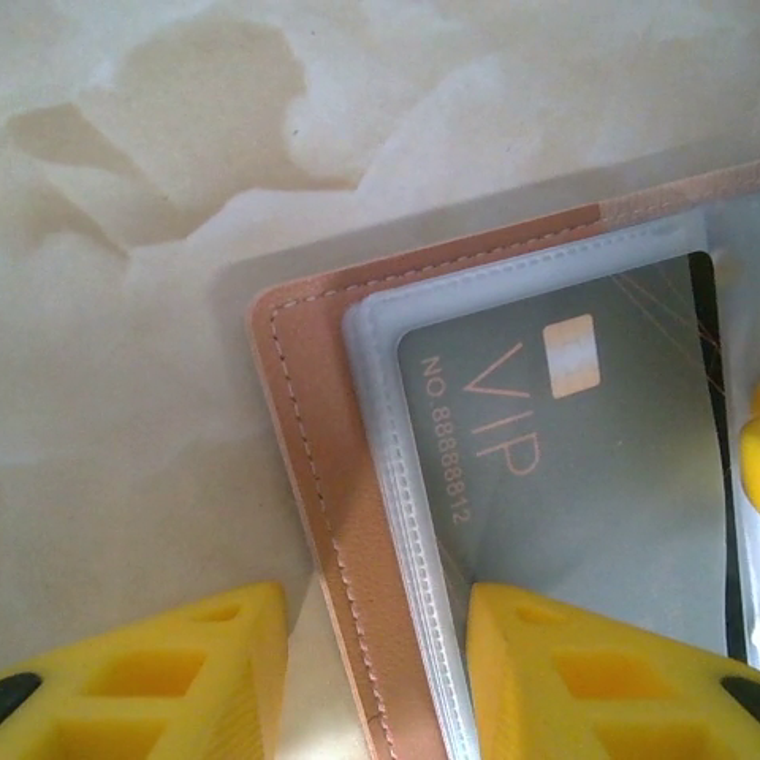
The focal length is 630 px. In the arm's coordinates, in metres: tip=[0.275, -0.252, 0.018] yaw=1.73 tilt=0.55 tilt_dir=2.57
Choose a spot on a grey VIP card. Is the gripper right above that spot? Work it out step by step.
Grey VIP card: pixel (564, 428)
Going straight down, the gripper lands at: (378, 612)
Error right in the picture ≈ 0.027 m
Error up in the picture ≈ 0.028 m
Picture right, in the arm's axes = (cos(yaw), sin(yaw)) = (cos(1.73), sin(1.73)) = (-0.159, 0.987)
Picture up, in the arm's axes = (-sin(yaw), cos(yaw)) = (-0.987, -0.159)
Move = error right · picture right + error up · picture up = 0.027 · (-0.159, 0.987) + 0.028 · (-0.987, -0.159) = (-0.032, 0.022) m
Goal = tip + move = (0.275, -0.252) + (-0.032, 0.022) = (0.243, -0.230) m
Distance to move = √((-0.032)² + 0.022²) = 0.039 m
Lined up (within 0.02 m)? 0.039 ≥ 0.02, so no
